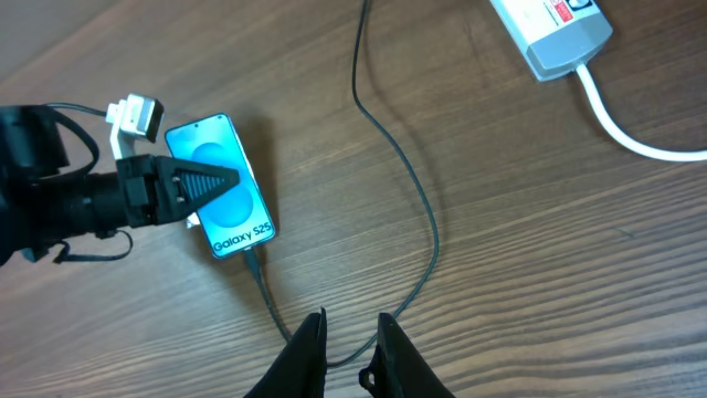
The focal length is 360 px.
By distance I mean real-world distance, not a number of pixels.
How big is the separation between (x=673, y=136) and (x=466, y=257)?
0.195 m

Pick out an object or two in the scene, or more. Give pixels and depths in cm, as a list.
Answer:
- charger (436, 237): 34.3 cm

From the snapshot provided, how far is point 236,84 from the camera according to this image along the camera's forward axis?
45.1cm

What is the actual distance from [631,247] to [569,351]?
0.328ft

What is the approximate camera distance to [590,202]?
0.306 m

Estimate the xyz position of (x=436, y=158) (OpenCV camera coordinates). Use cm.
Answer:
(8.6, -3.9, 35.4)

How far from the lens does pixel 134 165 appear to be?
12.45 inches

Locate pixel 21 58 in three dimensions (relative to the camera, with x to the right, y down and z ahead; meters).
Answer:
(-0.564, -0.241, 0.611)

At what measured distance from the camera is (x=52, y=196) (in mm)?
317

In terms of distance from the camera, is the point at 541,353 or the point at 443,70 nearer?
the point at 541,353

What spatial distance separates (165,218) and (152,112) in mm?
109

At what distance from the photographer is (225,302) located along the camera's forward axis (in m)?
0.408

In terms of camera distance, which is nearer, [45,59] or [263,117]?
[263,117]

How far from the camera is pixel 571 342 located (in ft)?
0.972

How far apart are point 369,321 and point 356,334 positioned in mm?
19

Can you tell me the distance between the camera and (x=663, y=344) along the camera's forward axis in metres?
0.277

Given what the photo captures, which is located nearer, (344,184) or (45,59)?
(344,184)

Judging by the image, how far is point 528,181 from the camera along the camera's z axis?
0.324m
